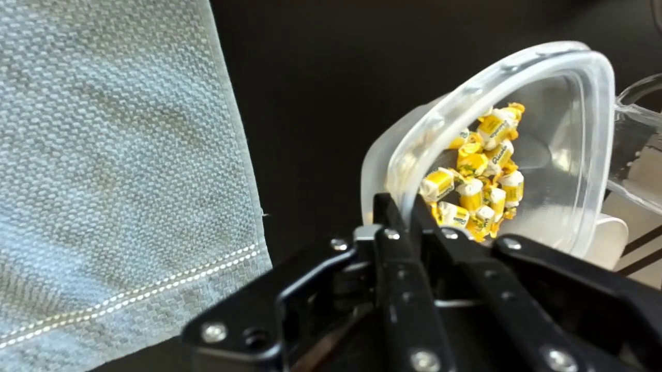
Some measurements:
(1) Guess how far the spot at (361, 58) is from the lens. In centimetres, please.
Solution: approx. 27.4 cm
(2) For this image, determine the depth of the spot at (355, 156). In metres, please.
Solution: approx. 0.314 m
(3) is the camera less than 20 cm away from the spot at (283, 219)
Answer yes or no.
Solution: no
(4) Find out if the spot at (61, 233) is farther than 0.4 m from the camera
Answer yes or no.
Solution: no
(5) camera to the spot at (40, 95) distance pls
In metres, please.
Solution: approx. 0.205 m
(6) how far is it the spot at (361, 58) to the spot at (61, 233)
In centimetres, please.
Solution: approx. 23.4 cm
